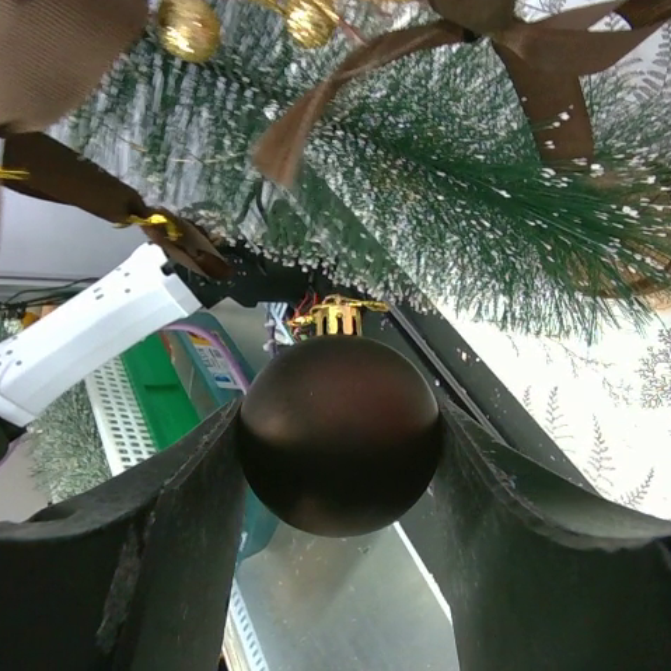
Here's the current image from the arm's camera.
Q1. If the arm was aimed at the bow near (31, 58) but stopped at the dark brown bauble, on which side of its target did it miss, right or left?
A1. right

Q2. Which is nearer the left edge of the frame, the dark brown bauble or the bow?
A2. the bow

